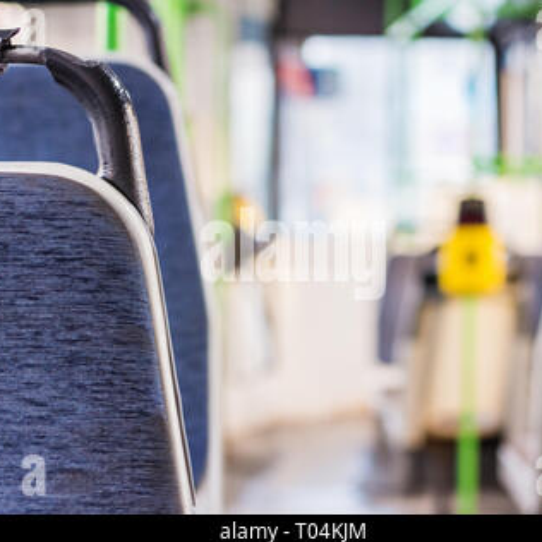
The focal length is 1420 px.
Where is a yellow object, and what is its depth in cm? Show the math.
Pixel: (472, 261)
Endpoints: (460, 294), (486, 225)
Size in pixels = sqrt((486 - 460)^2 + (294 - 225)^2) = 74 px
Actual size: about 17.1 cm
Distance from the camera = focal length * actual size / size in pixels = 1420 * 17.1 / 74 = 328.1 cm
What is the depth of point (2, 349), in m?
1.965
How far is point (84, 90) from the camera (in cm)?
201.3
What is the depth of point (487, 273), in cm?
329.9
